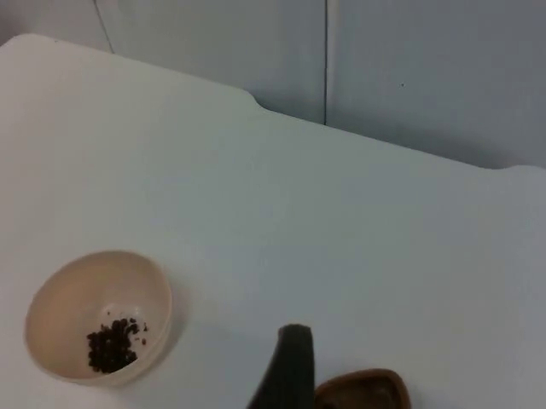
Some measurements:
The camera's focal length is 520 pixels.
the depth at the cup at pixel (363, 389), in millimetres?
~498 mm
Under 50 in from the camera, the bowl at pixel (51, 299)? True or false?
true
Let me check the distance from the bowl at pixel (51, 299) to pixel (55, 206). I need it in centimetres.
~19.6 cm
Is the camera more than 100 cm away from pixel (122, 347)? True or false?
false
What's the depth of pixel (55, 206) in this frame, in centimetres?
~69.7 cm
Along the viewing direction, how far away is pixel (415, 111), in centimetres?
~70.3 cm
